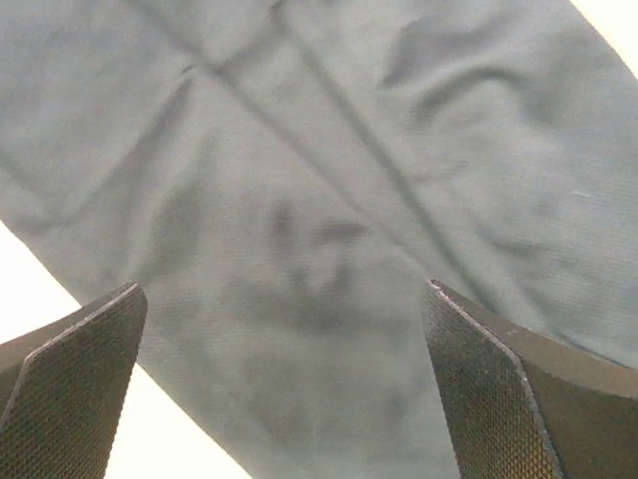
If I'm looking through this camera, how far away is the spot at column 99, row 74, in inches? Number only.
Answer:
8.2
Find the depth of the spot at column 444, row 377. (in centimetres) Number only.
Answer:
13.1
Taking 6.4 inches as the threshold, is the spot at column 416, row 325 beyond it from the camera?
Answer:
yes
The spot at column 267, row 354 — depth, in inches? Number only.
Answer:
8.4
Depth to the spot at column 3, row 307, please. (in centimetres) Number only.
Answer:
22.5
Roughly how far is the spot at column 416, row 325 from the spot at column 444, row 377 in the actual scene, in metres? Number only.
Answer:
0.076
